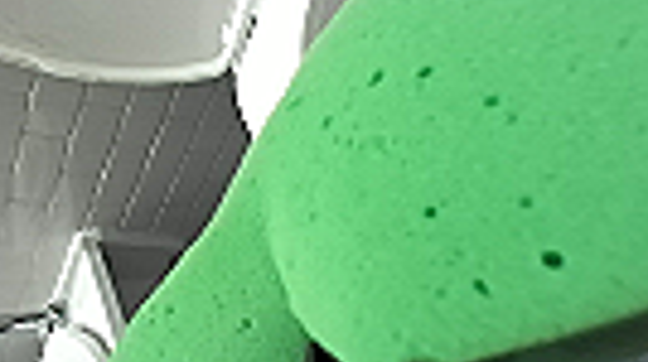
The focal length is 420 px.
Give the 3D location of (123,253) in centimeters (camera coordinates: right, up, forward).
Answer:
(-46.8, -17.0, 95.0)

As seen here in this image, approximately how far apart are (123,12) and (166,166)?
53.2 cm

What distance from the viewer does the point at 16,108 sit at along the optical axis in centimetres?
65.6

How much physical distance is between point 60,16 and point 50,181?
19.40 inches

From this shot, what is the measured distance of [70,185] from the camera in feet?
2.629

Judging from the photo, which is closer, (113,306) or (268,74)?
(268,74)

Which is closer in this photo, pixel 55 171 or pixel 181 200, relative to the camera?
pixel 55 171

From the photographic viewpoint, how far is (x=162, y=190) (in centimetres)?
94.0

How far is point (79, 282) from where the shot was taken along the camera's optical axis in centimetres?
86.2

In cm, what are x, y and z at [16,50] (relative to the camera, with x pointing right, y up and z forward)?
(-29.6, 12.6, 37.6)

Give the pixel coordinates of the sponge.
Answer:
(471, 181)

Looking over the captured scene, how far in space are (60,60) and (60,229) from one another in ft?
1.921

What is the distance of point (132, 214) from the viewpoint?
0.937 m

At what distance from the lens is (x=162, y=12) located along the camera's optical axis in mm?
430

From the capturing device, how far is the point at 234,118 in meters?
0.915

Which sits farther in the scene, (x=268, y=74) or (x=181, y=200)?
(x=181, y=200)

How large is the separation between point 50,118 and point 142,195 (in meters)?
0.273

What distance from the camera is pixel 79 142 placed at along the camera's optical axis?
75.4 cm
